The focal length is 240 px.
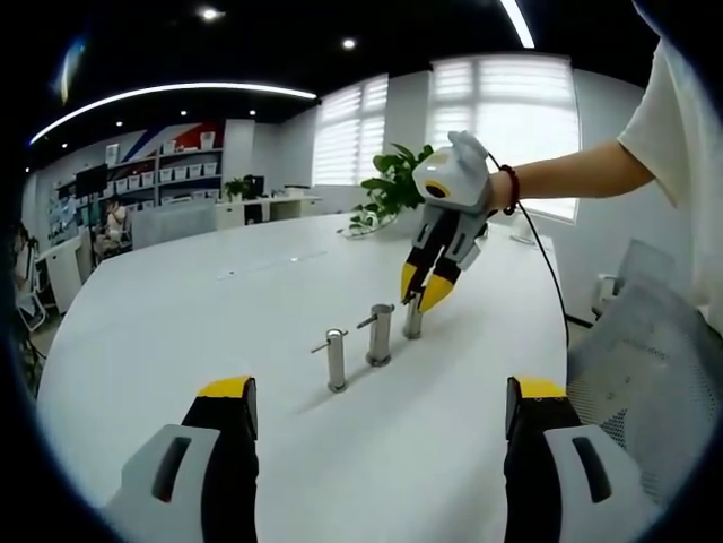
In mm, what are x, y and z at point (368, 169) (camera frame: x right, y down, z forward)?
(-136, -1535, 3201)

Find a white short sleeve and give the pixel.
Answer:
(676, 114)

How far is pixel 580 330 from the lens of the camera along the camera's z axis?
5.297ft

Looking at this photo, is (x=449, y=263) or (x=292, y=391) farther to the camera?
(x=449, y=263)

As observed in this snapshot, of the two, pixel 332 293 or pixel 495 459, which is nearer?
pixel 495 459

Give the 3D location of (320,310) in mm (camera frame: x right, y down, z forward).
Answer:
(-85, 51, 342)

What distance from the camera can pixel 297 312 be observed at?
33.0 centimetres

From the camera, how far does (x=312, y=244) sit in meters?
0.69

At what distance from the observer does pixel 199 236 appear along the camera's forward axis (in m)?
0.76

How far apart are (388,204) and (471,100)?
2302mm

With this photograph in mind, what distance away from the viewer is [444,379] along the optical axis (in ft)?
0.74

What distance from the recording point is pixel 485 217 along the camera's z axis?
234mm

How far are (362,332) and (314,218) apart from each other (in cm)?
100.6

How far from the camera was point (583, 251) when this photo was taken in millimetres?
1613

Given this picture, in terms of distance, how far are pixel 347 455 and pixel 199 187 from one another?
5.46 meters

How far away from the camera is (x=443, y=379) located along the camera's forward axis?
0.22 meters

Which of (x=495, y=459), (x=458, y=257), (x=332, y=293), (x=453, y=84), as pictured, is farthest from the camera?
(x=453, y=84)

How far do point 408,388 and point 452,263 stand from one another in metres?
0.14
